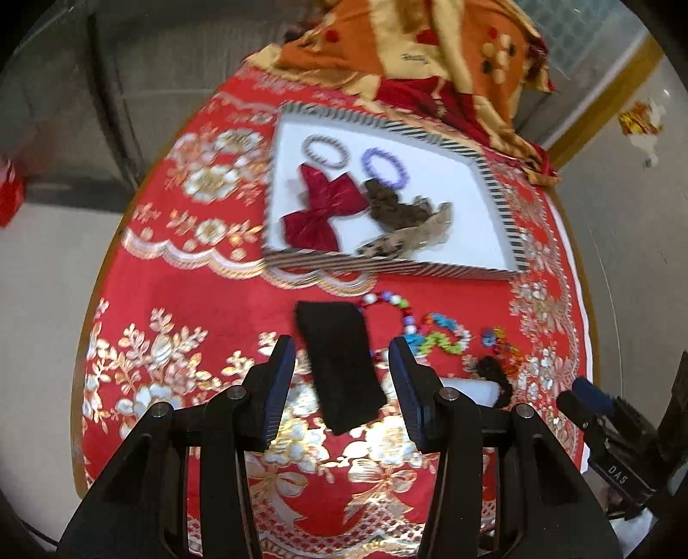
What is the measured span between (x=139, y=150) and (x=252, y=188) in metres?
1.07

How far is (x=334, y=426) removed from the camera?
18.2 centimetres

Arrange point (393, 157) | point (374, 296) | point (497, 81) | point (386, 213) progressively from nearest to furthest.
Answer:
point (374, 296)
point (386, 213)
point (393, 157)
point (497, 81)

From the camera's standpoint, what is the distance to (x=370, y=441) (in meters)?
0.20

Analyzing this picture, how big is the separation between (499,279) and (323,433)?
0.907 feet

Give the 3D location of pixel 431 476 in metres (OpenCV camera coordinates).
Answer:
(0.090, 0.192, 0.199)

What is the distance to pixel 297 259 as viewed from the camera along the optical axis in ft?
0.72

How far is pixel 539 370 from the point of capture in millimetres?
282

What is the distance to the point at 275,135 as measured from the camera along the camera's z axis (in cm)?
25.9

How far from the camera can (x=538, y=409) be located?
25.9 centimetres

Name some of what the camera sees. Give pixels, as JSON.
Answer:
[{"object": "black band", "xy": [340, 366]}]

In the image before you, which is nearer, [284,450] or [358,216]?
[284,450]

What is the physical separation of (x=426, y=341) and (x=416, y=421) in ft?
0.61

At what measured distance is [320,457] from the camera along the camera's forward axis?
186 mm

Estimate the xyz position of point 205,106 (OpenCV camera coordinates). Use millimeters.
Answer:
(-191, -247, 278)

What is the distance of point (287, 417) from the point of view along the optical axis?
193 millimetres

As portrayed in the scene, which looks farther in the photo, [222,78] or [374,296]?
[222,78]

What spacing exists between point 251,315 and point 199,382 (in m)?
0.07
